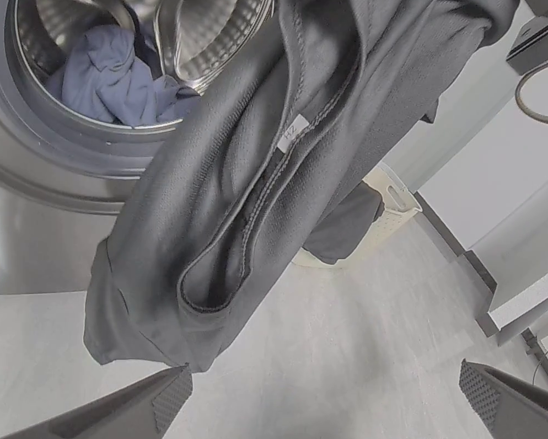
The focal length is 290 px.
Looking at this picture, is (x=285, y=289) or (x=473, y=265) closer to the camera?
(x=285, y=289)

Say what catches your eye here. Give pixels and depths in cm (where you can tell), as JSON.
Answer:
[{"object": "blue garment", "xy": [116, 89], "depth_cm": 37.0}, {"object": "hanging hem", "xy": [145, 320]}]

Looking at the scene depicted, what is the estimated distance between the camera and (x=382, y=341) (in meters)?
0.866

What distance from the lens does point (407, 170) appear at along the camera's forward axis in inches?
77.28

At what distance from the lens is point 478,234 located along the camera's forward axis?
6.289 feet

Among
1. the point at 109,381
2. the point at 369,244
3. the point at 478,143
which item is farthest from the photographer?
the point at 478,143

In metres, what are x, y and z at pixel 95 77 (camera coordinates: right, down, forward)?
(-0.270, -0.207, 0.372)

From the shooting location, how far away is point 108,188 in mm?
350

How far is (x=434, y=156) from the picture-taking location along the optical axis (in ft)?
6.459

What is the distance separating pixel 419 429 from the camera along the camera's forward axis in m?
0.660

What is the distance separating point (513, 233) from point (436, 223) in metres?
0.641

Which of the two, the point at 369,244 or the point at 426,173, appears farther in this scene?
the point at 426,173

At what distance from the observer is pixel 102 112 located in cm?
37.2

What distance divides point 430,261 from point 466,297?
14.61 inches

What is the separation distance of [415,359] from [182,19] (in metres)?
1.180

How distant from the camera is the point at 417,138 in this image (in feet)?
5.360

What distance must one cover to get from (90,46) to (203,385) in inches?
23.68

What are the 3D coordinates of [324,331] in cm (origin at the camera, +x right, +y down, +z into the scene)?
(13.5, 31.4, 76.2)
